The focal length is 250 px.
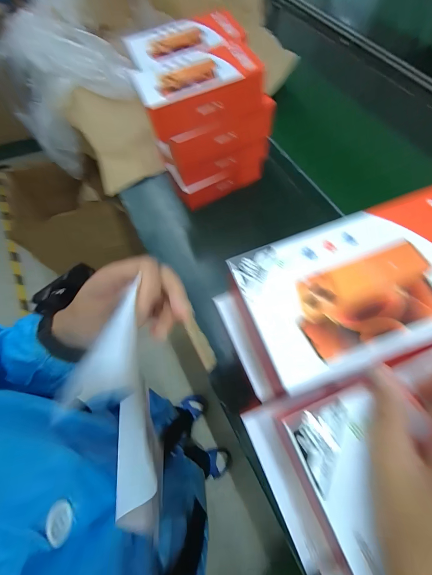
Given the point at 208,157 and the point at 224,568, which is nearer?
the point at 208,157

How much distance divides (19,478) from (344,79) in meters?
1.067

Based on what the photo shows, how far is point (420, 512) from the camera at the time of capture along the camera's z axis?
94 millimetres

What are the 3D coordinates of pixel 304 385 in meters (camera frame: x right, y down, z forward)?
(0.050, 0.056, 0.143)

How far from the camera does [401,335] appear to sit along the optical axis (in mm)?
148

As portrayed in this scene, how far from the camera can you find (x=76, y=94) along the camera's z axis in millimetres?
765

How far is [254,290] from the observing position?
0.168 meters

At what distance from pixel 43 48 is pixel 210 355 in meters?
1.052

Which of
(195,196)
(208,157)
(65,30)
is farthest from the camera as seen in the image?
(65,30)

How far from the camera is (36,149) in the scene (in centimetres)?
126.0

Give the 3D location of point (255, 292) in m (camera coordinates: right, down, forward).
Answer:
(0.026, 0.003, 0.167)

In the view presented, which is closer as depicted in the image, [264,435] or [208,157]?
[264,435]

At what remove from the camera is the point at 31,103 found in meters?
0.860

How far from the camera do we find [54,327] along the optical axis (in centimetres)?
22.3

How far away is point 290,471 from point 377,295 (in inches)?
5.38

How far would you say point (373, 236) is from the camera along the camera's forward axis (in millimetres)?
174

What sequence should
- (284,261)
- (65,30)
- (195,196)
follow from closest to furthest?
(284,261) → (195,196) → (65,30)

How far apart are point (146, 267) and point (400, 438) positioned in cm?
16.6

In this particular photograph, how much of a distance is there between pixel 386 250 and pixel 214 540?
1141 mm

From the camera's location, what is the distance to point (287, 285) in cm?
16.6

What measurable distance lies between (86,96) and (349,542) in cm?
105.2

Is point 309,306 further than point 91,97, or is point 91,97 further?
point 91,97

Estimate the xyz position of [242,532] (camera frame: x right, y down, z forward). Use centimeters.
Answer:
(9.0, 84.2, 85.9)
